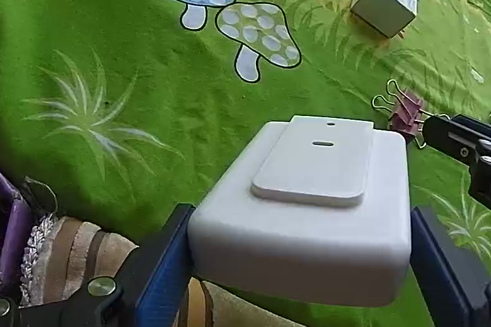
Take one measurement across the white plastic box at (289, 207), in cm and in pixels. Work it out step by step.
True size ≈ 5.7 cm
Opposite edges: (203, 199), (409, 219)
Size in pixels = sqrt((409 - 203)^2 + (219 - 199)^2) = 207 px
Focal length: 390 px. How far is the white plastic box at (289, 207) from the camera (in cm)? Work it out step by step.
Depth = focal length * true size / size in pixels = 390 * 5.7 / 207 = 10.7 cm
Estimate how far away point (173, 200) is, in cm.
16.4
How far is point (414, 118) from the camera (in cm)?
28.7
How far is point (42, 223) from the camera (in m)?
0.129
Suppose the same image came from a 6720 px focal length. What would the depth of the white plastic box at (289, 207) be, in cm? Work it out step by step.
Depth = focal length * true size / size in pixels = 6720 * 5.7 / 207 = 185.0 cm
